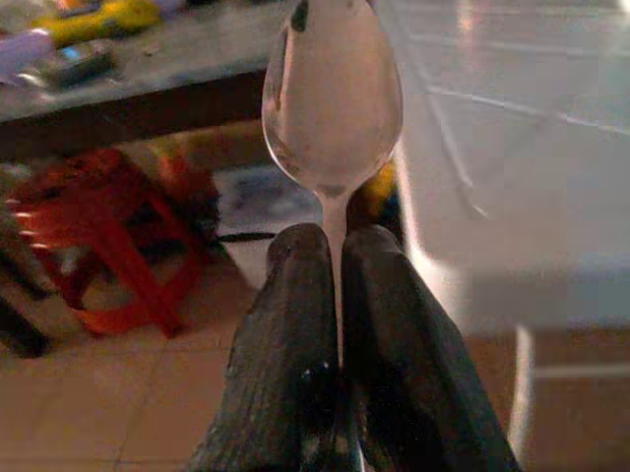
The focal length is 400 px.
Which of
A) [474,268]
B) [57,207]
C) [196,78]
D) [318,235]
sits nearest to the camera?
[318,235]

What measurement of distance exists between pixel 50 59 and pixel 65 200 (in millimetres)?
310

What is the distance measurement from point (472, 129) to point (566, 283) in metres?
0.13

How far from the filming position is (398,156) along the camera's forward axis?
24.3cm

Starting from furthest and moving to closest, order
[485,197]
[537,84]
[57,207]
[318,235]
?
[57,207] > [537,84] > [485,197] > [318,235]

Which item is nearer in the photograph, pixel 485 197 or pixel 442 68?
pixel 485 197

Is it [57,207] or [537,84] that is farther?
[57,207]

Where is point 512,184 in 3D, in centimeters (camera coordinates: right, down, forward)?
(10.1, -2.3, 19.8)

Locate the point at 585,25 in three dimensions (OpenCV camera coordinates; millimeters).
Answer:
(250, -188, 358)

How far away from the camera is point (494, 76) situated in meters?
0.31

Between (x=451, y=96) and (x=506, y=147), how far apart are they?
9.0 cm

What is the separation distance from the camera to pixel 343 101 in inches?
4.40

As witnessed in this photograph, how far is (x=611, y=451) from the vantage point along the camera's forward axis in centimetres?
77.4

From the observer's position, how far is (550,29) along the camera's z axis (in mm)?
371

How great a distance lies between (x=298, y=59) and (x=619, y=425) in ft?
3.37

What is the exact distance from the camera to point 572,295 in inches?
5.86

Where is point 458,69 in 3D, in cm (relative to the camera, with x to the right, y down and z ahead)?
(12.6, -14.0, 34.0)

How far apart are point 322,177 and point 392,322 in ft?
0.20

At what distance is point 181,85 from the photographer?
0.53 m

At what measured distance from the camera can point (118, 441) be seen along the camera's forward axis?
0.91 meters

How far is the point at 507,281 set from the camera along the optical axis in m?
0.15

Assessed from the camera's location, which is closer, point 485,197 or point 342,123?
point 342,123

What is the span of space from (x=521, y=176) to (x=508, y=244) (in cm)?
5.4
